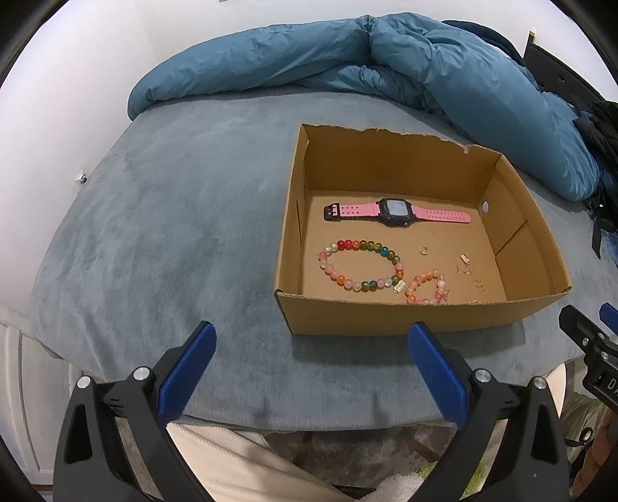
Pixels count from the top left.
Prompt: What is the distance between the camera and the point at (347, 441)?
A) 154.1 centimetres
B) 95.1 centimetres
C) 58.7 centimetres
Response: C) 58.7 centimetres

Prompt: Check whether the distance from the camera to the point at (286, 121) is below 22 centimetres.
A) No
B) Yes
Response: A) No

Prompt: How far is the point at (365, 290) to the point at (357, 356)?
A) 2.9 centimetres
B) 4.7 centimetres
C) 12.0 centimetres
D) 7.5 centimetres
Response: D) 7.5 centimetres

